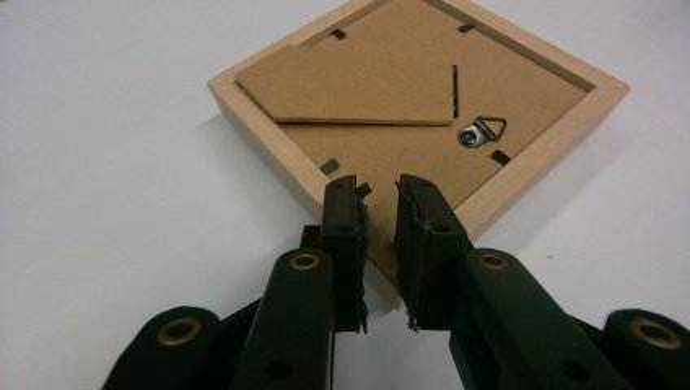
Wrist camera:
Prompt: Of pixel (449, 176) and pixel (541, 96), which sits deeper in the scene? Reply in plain English.
Response: I think pixel (541, 96).

Prompt: Of pixel (207, 169) and pixel (570, 75), which sits deeper in the scene? Reply in plain English.
Response: I think pixel (207, 169).

Prompt: Of pixel (436, 121) and pixel (91, 246), which sits deeper in the scene? Reply in plain English.
Response: I think pixel (91, 246).

